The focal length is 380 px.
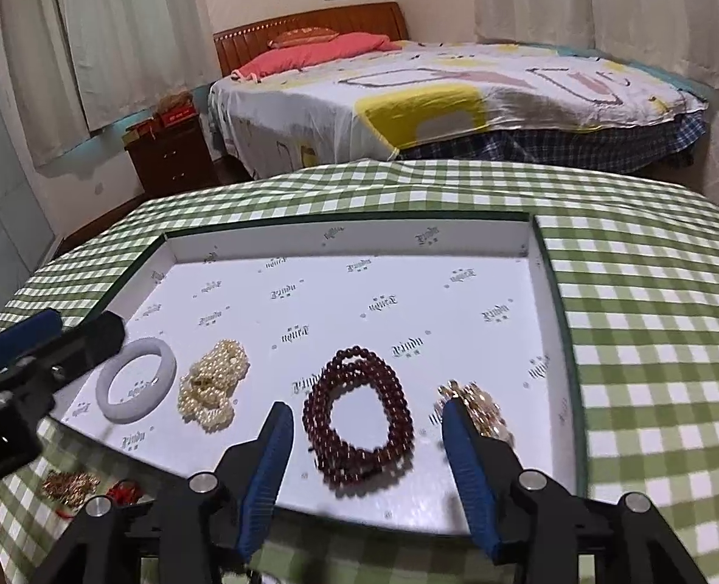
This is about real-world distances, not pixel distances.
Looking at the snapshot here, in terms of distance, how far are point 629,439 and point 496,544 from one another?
5.26 inches

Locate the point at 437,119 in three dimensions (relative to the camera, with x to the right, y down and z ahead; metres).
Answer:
(0.118, -0.269, 0.525)

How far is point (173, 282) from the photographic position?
32.1 centimetres

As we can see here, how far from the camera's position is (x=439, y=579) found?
11.4cm

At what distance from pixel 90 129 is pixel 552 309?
253.3 centimetres

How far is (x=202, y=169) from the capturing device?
2012 millimetres

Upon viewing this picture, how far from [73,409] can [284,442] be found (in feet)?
0.760

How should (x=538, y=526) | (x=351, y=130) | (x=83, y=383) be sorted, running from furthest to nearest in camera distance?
(x=351, y=130) → (x=83, y=383) → (x=538, y=526)

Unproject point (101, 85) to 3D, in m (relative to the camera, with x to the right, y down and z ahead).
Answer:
(-1.563, -1.294, 1.601)

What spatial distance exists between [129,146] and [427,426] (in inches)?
87.85

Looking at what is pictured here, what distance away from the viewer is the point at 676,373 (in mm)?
157

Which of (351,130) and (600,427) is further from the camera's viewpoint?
(351,130)

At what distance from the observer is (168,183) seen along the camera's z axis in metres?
1.948

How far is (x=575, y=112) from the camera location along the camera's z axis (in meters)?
0.628

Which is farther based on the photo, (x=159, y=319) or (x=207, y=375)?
(x=159, y=319)

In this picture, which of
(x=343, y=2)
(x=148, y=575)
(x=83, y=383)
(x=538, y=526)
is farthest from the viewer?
(x=343, y=2)

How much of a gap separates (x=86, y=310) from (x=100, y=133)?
2.298 m

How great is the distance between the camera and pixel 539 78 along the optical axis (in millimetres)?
706

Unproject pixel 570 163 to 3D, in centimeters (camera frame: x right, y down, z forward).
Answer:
(45.9, -29.0, 68.9)

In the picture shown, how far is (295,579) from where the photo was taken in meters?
0.121

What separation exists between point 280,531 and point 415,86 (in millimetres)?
636

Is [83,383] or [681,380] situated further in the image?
[83,383]

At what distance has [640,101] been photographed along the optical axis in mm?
747
